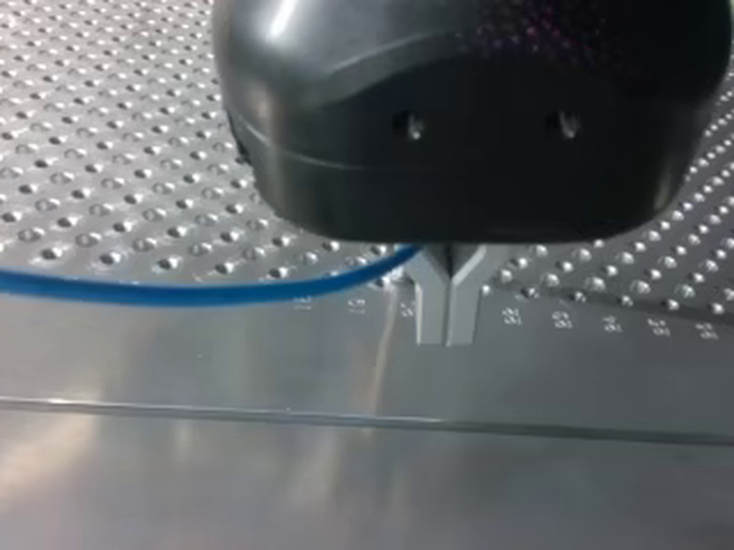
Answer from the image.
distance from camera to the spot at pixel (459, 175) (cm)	8.3
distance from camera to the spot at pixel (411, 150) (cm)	8.0
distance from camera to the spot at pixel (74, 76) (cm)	36.6
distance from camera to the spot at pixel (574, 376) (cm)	24.2
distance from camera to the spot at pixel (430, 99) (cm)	7.6
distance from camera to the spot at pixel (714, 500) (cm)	20.8
